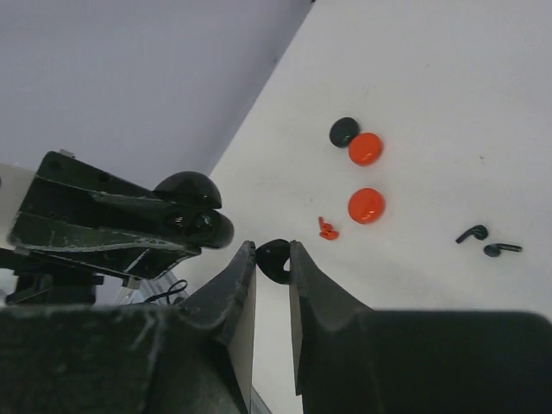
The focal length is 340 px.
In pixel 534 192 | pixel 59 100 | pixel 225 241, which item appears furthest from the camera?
pixel 59 100

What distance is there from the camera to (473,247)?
1.176 feet

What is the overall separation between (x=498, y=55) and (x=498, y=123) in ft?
0.33

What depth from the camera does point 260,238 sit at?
572mm

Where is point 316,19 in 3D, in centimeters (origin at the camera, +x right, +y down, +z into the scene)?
(8.3, -39.9, 70.0)

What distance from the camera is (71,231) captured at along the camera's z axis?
21.8cm

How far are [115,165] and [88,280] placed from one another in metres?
0.43

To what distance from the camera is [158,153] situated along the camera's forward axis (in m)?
0.74

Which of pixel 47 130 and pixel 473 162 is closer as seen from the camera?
pixel 473 162

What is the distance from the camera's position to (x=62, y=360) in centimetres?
3.1

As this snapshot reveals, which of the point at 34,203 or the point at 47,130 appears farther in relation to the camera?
the point at 47,130

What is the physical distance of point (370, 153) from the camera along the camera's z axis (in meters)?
0.47

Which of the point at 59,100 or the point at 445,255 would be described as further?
the point at 59,100

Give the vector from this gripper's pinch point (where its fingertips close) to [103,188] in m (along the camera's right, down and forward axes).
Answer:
(-0.118, -0.032, 0.081)

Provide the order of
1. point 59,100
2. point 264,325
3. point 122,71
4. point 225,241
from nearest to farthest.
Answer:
1. point 225,241
2. point 264,325
3. point 59,100
4. point 122,71

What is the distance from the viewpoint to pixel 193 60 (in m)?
0.71

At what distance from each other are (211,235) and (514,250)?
308 millimetres

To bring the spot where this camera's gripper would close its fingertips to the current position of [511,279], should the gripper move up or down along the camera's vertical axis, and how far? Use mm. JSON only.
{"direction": "down", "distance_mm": 52}

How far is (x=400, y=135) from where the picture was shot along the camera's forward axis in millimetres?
467

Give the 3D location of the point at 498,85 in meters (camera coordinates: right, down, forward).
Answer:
(0.269, -0.150, 0.404)

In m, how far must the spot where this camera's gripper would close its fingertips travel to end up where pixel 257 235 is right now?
0.43

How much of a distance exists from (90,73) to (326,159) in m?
0.46

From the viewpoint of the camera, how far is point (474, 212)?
1.212 feet

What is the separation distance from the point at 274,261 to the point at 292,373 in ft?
1.17

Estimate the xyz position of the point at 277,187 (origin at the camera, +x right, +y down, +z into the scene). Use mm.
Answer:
(0, -38, 590)

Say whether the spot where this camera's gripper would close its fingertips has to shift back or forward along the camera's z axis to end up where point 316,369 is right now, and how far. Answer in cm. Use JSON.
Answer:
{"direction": "back", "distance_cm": 9.4}

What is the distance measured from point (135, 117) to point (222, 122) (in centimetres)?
19.9
